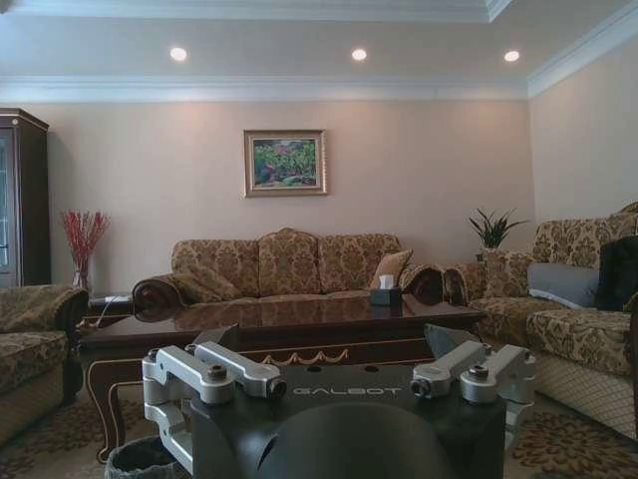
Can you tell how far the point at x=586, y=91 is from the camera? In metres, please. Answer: 3.363 metres.
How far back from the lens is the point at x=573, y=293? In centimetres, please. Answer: 207.2 centimetres.
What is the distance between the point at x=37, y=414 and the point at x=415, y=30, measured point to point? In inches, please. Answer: 138.8 inches.
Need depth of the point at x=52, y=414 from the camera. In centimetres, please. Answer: 204.9 centimetres.
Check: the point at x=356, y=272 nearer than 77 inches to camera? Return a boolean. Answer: False
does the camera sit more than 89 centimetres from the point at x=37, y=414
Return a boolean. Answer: True
